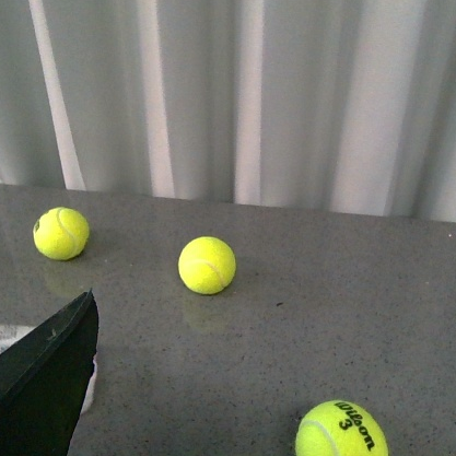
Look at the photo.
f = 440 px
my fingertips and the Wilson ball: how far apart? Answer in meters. Distance from the fingertips to the Wilson ball: 0.25 m.
